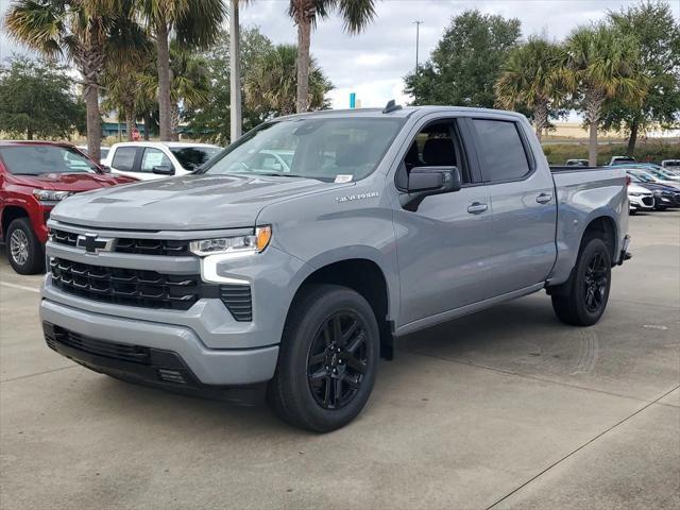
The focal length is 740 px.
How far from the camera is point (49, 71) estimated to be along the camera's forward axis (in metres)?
36.1

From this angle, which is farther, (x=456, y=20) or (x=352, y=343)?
(x=456, y=20)

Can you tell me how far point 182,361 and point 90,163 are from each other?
7857 mm

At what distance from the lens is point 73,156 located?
1075cm

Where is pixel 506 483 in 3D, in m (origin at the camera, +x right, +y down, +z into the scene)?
(0.81, 1.12, 3.59)

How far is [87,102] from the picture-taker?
1928cm

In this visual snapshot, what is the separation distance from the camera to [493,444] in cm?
407

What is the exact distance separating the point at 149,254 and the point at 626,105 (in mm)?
31447

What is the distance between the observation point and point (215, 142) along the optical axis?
148ft

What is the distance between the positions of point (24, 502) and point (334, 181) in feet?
8.00

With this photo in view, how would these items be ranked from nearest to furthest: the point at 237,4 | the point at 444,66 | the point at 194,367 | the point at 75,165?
1. the point at 194,367
2. the point at 75,165
3. the point at 237,4
4. the point at 444,66

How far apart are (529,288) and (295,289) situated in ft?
9.14

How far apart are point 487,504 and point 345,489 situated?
668mm

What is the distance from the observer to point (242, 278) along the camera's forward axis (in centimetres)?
369

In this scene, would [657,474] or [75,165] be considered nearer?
[657,474]

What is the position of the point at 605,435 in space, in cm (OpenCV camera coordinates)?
(152, 103, 421)

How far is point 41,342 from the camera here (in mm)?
6246

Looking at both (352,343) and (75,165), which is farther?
(75,165)

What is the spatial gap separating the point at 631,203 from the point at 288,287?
71.1ft

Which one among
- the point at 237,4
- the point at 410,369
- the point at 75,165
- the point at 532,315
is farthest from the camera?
the point at 237,4

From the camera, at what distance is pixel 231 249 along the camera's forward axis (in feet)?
12.3

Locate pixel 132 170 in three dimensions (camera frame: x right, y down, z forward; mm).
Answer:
(-3629, -1476, 12875)

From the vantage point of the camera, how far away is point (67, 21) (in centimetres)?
1770
